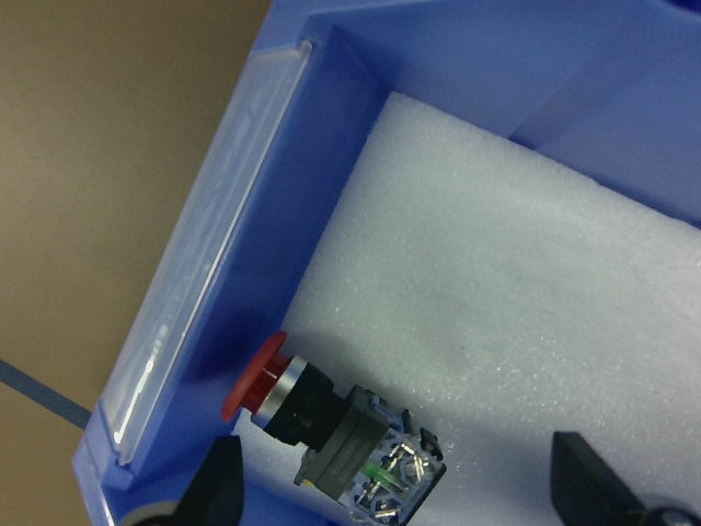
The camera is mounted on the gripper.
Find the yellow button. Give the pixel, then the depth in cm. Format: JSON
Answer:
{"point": null, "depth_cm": null}
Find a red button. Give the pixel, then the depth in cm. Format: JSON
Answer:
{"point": [328, 433], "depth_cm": 18}
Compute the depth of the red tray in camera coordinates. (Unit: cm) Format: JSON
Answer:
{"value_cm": null}
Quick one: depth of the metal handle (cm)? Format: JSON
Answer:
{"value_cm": null}
